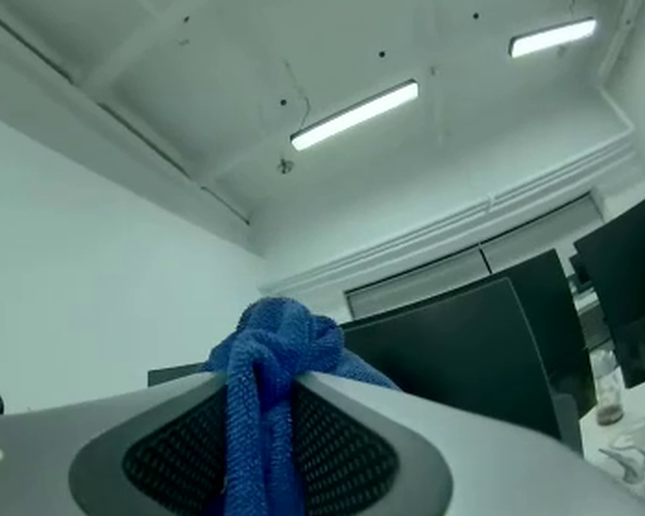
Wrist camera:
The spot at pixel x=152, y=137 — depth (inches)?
approximately 93.5 inches
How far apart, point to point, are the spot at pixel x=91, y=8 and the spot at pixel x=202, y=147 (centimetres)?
approximately 178.1 centimetres
